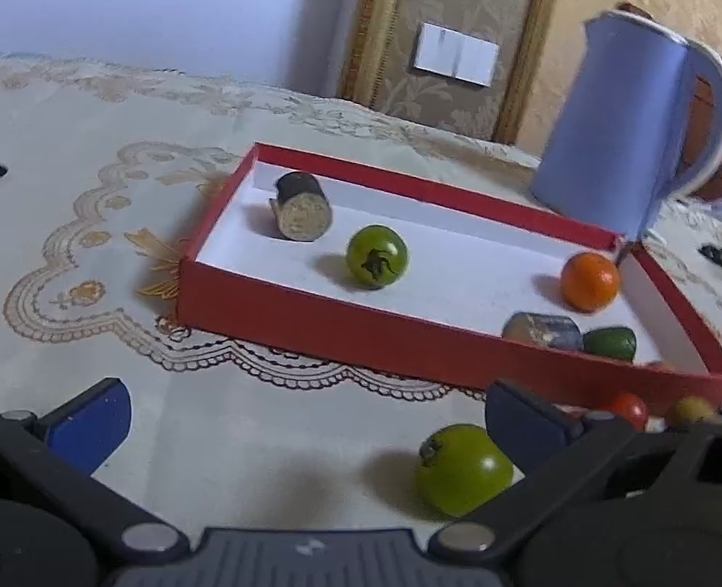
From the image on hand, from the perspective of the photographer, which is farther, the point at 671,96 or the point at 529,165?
the point at 529,165

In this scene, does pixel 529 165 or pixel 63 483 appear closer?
pixel 63 483

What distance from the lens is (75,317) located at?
213mm

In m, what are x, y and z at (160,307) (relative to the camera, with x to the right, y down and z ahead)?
(-0.092, 0.007, 0.238)

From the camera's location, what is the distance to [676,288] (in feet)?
1.143

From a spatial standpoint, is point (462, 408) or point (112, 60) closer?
point (462, 408)

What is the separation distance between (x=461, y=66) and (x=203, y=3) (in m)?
0.506

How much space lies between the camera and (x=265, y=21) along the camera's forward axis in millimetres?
908

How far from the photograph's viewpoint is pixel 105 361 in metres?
0.198

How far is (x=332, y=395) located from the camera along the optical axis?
0.223m

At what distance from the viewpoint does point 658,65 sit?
448 millimetres

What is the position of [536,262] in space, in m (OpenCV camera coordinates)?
(0.135, -0.023, 0.399)

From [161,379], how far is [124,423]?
7.9 centimetres

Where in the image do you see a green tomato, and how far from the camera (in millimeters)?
(462, 469), 170 millimeters

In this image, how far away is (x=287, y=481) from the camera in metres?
0.179

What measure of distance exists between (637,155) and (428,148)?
9.73 inches

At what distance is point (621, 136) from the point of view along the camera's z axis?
0.486 meters

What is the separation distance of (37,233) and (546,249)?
0.362 meters
